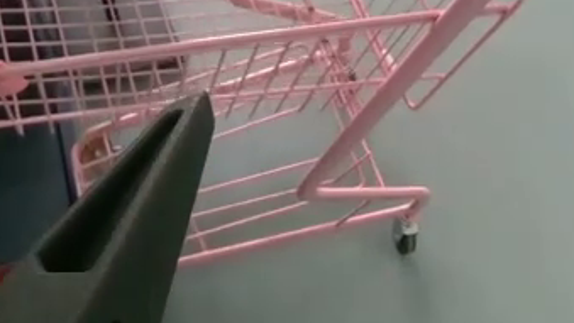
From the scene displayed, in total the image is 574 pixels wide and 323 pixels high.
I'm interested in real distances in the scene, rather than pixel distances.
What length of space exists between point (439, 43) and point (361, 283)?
0.758 metres

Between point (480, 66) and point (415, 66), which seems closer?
point (415, 66)

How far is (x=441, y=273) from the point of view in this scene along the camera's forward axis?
1.169m

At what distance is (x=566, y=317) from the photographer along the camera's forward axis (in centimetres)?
115.7

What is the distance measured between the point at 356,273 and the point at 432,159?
32.8cm

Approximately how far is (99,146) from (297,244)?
0.422 meters

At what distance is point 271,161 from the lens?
120.6 centimetres

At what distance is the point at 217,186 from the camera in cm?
115.1

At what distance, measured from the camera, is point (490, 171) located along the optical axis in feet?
4.186

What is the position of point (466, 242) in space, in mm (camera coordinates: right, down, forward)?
(400, 183, 1201)

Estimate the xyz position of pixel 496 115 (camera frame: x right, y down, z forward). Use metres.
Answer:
(0.529, -0.114, 1.334)

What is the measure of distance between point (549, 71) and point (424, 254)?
2.137ft

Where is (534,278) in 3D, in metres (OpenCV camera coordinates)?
(0.553, 0.265, 1.186)

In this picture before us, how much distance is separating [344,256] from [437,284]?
210mm

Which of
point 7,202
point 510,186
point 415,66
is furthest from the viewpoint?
point 510,186

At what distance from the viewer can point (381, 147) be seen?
4.140 ft

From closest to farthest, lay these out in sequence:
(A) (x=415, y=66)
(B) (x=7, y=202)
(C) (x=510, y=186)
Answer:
(A) (x=415, y=66)
(B) (x=7, y=202)
(C) (x=510, y=186)

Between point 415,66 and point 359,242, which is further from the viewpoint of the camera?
point 359,242

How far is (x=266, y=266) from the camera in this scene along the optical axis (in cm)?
113.3

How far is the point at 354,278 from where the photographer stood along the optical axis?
1.144 meters

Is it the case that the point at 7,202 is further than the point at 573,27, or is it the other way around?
the point at 573,27

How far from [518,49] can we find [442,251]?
62.4 centimetres

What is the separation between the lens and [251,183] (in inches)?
46.40
